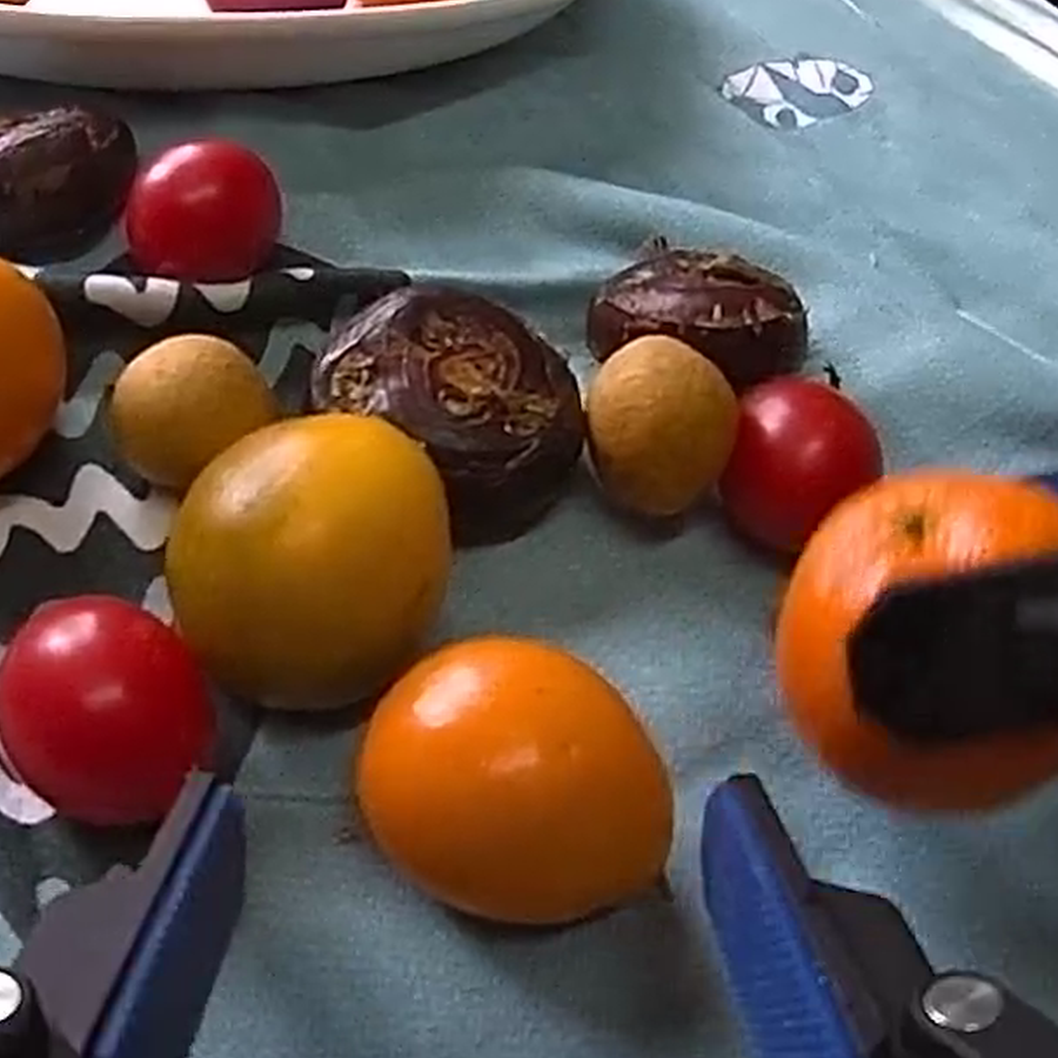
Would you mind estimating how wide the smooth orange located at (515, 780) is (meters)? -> 0.038m
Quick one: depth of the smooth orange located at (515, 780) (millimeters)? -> 118mm
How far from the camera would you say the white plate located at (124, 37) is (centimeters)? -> 20.6cm
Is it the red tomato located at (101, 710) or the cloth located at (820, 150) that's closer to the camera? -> the red tomato
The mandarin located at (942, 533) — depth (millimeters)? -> 114mm
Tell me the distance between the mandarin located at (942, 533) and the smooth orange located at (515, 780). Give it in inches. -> 2.2in
